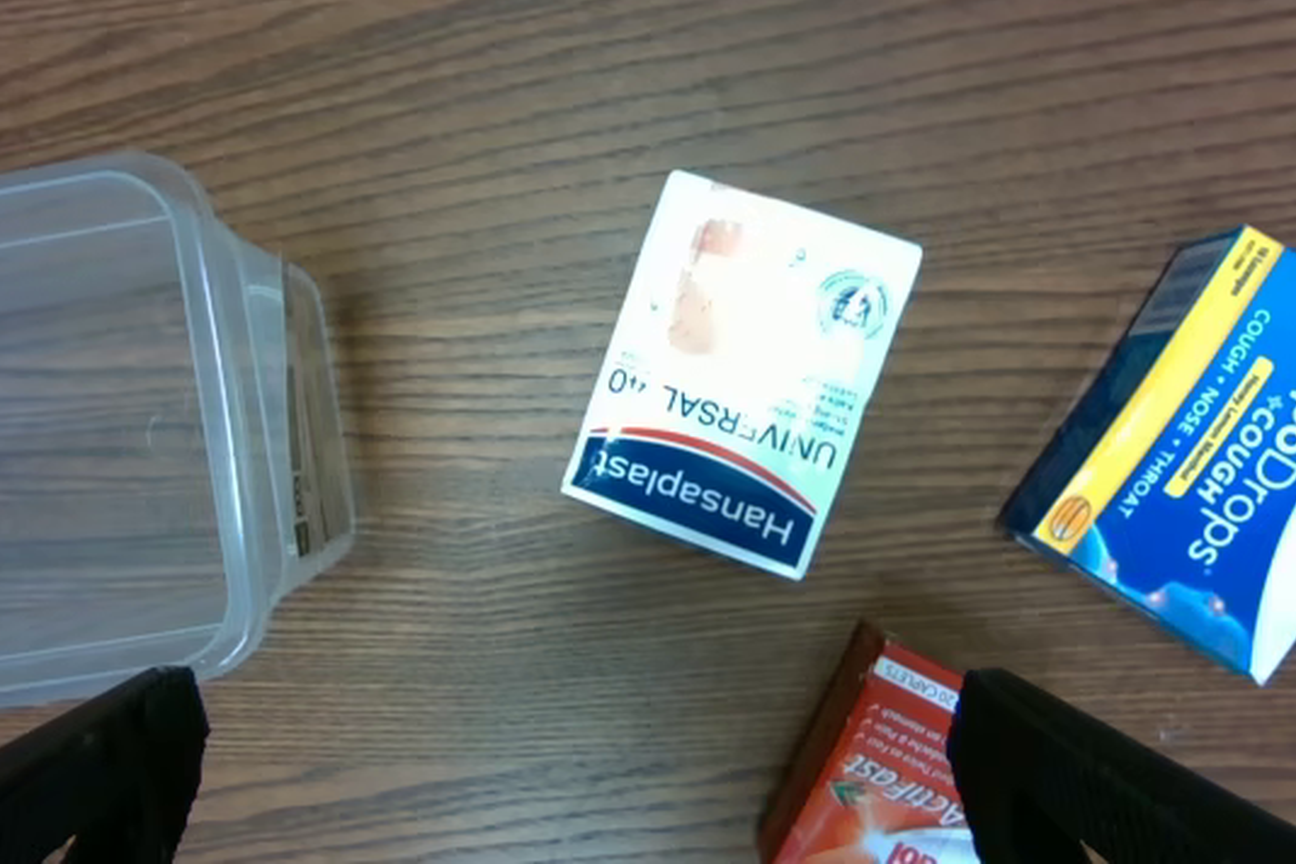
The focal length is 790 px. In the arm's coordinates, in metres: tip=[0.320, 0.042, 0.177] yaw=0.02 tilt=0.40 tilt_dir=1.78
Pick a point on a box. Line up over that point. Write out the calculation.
Box: pixel (1180, 498)
Where the gripper would land: (610, 505)
Error right in the picture ~ 0.172 m
Error up in the picture ~ 0.009 m
Picture right, in the arm's axes = (cos(yaw), sin(yaw)) = (cos(0.02), sin(0.02)) = (1.000, 0.020)
Picture up, in the arm's axes = (-sin(yaw), cos(yaw)) = (-0.020, 1.000)
Move = error right * picture right + error up * picture up = 0.172 * (1.000, 0.020) + 0.009 * (-0.020, 1.000) = (0.172, 0.012) m
New position = tip + move = (0.320, 0.042) + (0.172, 0.012) = (0.492, 0.054) m
Length of the move = sqrt(0.172**2 + 0.012**2) = 0.172 m
Lined up to begin with (within 0.02 m)? 0.172 >= 0.02, so no
